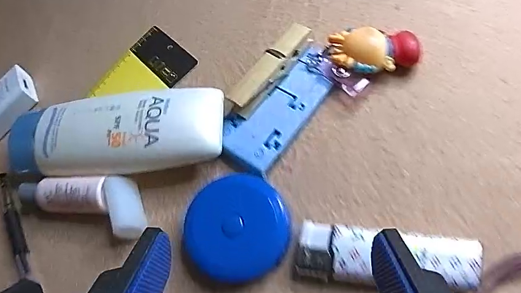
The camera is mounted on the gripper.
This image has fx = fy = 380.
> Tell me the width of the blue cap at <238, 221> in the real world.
5.0cm
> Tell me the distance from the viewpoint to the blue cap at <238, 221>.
16.6cm
